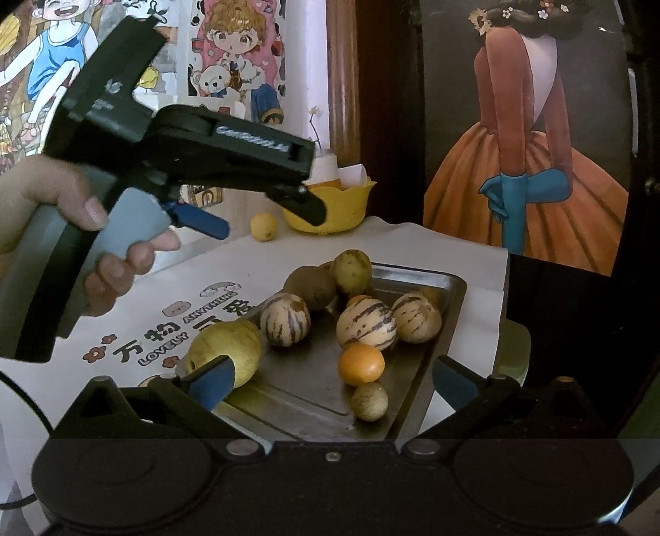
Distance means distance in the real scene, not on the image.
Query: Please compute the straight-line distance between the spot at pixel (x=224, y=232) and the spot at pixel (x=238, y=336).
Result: 97 millimeters.
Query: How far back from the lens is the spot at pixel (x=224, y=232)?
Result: 261 millimeters.
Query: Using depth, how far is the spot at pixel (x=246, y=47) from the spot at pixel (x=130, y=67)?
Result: 529 millimeters.
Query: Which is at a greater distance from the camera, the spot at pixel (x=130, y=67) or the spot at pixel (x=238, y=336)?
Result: The spot at pixel (x=238, y=336).
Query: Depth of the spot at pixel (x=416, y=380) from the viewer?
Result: 236 millimeters.
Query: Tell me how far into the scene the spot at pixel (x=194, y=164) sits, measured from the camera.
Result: 134 millimeters.
